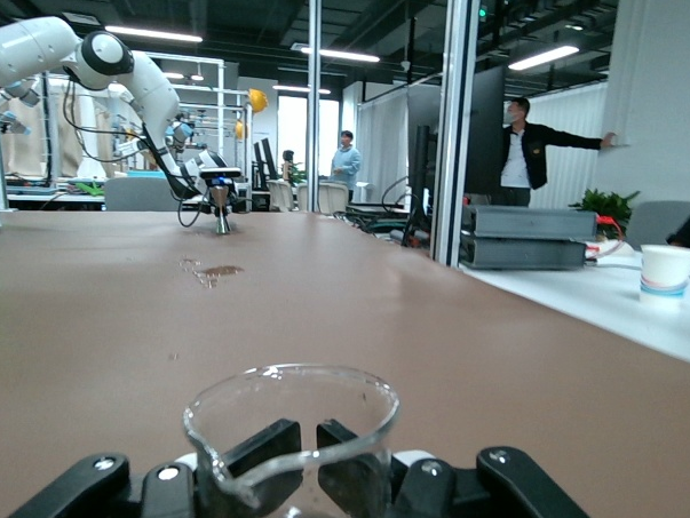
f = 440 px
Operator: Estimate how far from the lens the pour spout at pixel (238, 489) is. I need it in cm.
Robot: Roughly 9.6 cm.
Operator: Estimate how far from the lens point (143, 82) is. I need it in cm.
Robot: Roughly 127.6 cm.
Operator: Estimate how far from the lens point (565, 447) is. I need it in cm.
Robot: Roughly 27.8 cm.
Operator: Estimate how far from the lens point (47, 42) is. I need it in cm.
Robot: Roughly 106.2 cm.
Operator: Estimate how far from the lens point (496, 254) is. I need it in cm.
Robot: Roughly 89.0 cm.
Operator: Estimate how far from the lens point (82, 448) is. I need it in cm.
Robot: Roughly 25.7 cm.
